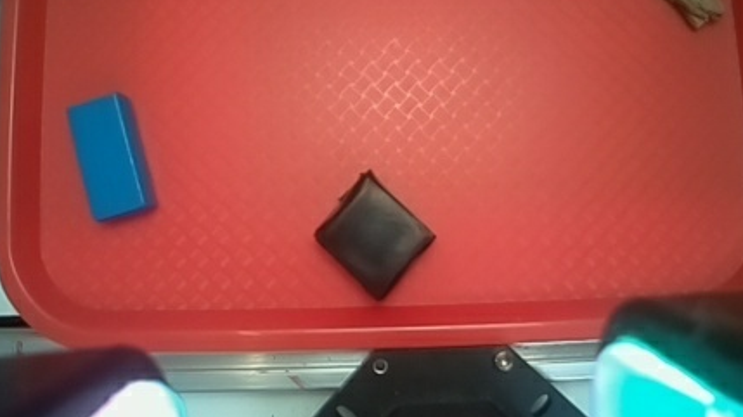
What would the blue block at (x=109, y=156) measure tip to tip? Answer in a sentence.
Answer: I'd guess 6.2 centimetres.
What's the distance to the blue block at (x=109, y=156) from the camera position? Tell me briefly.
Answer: 28.4 centimetres.
